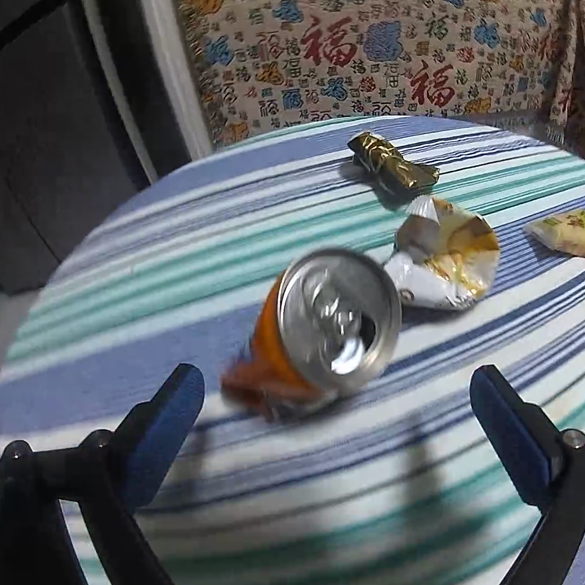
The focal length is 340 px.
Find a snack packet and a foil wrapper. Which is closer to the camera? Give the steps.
Snack packet: pixel (444, 262), depth ≈ 16.8 cm
Foil wrapper: pixel (401, 177), depth ≈ 23.7 cm
Compare the depths: 16.8 < 23.7
Answer: snack packet
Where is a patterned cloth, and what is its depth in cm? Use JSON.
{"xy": [311, 14], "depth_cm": 54.5}
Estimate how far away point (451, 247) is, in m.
0.168
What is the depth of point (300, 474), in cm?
12.5
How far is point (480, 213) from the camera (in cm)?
23.3
